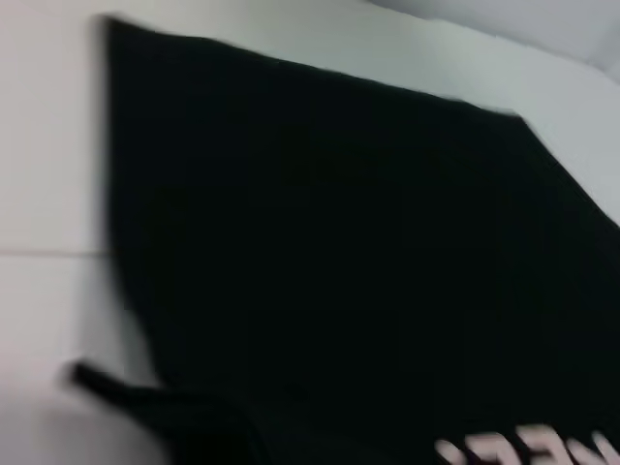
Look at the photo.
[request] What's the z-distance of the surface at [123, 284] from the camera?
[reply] ~33.0 cm
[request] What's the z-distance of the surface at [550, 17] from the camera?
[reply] ~101.6 cm
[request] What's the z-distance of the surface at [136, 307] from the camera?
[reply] ~32.0 cm
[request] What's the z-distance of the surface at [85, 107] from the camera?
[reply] ~43.1 cm
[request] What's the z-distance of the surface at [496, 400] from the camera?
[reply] ~37.0 cm
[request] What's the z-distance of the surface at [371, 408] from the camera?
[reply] ~32.8 cm
